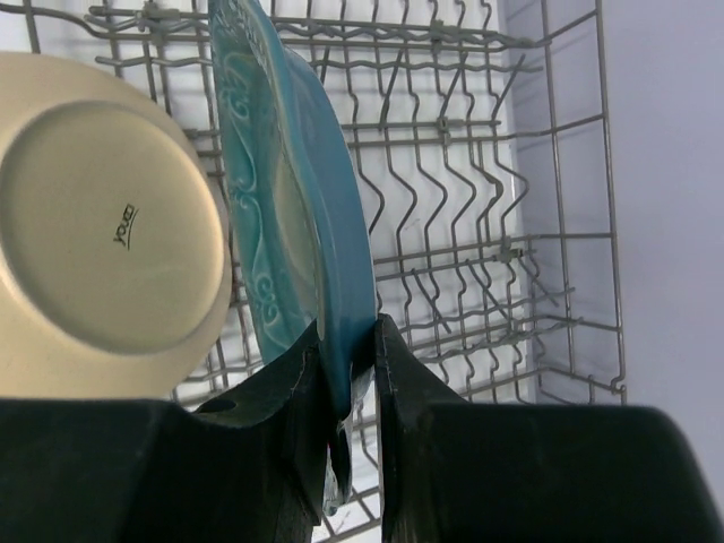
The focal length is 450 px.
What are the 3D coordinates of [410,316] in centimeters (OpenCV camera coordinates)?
(3.6, 4.2, 40.5)

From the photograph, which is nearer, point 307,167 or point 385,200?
point 307,167

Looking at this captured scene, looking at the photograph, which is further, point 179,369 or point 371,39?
point 371,39

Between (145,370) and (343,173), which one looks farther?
(145,370)

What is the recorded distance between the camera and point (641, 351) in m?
0.384

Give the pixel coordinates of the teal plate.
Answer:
(296, 192)

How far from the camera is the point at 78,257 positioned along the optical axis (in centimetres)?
20.9

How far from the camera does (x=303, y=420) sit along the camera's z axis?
7.8cm

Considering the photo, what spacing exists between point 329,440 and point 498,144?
38.5 centimetres

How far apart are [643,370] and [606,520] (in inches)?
16.85

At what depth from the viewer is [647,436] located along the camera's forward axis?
0.107 ft

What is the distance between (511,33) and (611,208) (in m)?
0.199

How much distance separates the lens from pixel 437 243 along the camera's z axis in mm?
413

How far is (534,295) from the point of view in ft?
1.493

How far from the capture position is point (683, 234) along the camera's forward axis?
0.340 meters

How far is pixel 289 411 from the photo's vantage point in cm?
7.1

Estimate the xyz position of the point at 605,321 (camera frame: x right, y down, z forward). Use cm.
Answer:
(21.6, 4.8, 40.6)

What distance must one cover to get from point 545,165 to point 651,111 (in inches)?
4.00
